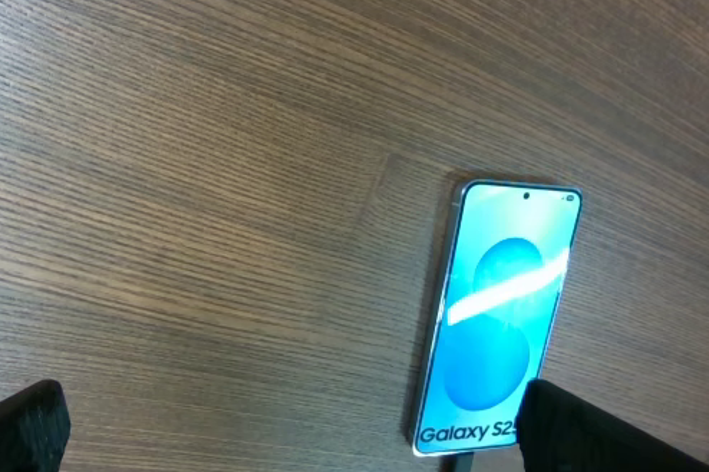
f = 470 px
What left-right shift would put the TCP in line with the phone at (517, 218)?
Right by 11 centimetres
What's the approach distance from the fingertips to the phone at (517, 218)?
Approx. 13 centimetres
